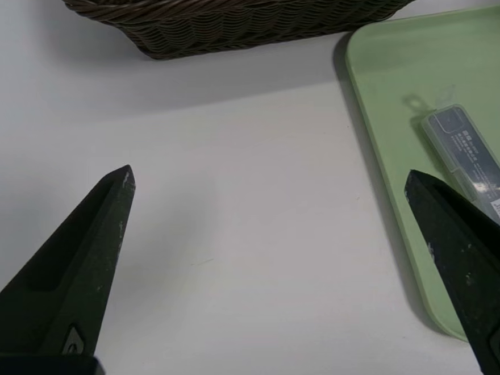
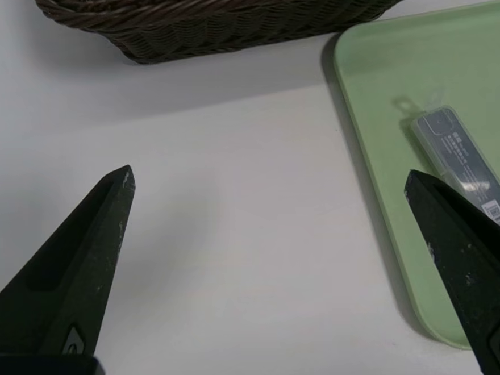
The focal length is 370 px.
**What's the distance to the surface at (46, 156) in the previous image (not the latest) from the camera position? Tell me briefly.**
It's roughly 0.290 metres from the lens.

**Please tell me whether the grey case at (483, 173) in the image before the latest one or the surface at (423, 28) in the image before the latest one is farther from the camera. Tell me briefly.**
It would be the surface at (423, 28) in the image before the latest one.

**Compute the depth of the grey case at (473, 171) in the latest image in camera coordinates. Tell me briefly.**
Depth: 0.281 metres.

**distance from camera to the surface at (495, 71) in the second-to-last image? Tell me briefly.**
Estimated at 0.329 metres.

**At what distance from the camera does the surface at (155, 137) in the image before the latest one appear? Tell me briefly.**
I'd say 0.299 metres.

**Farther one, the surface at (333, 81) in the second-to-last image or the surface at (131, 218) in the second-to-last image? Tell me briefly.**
The surface at (333, 81) in the second-to-last image is further away.

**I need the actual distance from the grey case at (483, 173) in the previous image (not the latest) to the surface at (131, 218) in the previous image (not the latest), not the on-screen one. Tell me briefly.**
That's roughly 0.271 metres.

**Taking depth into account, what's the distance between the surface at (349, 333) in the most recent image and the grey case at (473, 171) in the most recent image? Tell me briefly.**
About 0.154 metres.

